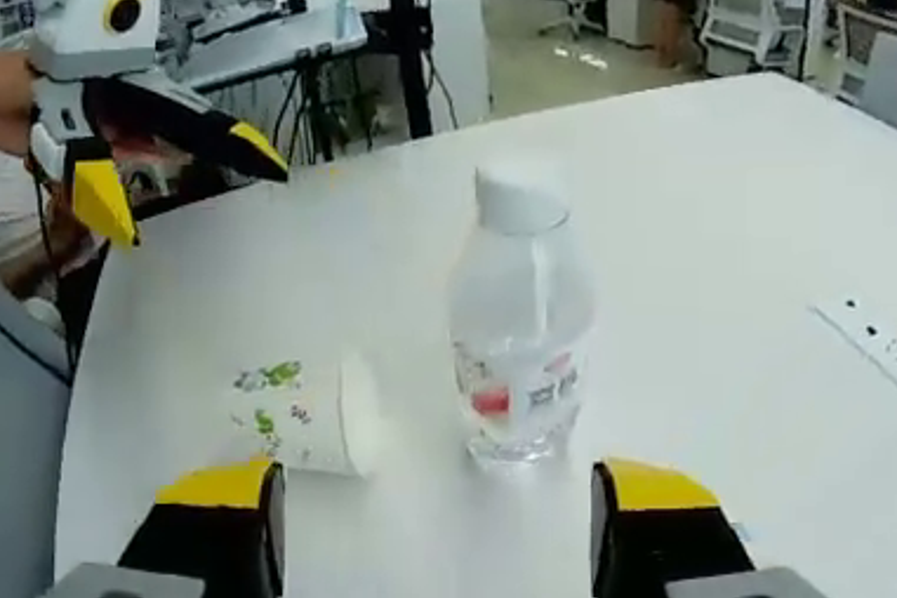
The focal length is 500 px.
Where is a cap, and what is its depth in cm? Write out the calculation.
Pixel: (523, 201)
Edge pixels: (476, 197), (566, 197)
Span in pixels = 566 − 476 = 90 px
Physical span ≈ 2.9 cm
Depth = focal length × physical span / span in pixels = 500 × 2.9 / 90 = 16.1 cm
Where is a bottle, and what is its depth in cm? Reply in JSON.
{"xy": [519, 295], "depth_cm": 16.9}
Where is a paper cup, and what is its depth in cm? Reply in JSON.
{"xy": [302, 413], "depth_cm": 22.9}
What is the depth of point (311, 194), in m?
0.535
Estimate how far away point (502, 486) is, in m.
0.242
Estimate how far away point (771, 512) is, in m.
0.192
